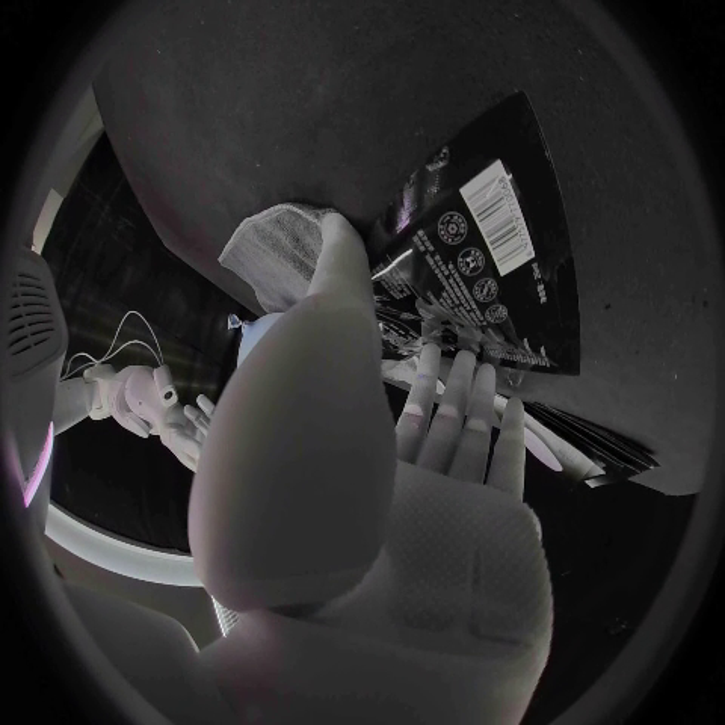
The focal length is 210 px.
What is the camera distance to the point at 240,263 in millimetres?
233

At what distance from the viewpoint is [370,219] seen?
3.83 inches

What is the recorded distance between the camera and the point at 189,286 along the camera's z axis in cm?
91.1

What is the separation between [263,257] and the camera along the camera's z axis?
0.188 metres

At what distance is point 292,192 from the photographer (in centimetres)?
10.2

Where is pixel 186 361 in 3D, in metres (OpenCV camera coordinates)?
(-1.052, -0.006, 0.952)

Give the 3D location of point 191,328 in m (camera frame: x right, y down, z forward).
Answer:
(-1.017, -0.163, 0.951)

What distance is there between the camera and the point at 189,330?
94.7 centimetres

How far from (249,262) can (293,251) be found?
0.105m

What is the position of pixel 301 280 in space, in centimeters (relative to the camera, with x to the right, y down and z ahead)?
(-6.2, -6.6, 19.2)

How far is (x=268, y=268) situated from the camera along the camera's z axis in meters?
0.205

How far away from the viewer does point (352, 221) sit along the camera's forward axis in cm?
10.4

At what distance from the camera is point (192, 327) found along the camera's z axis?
0.959 metres
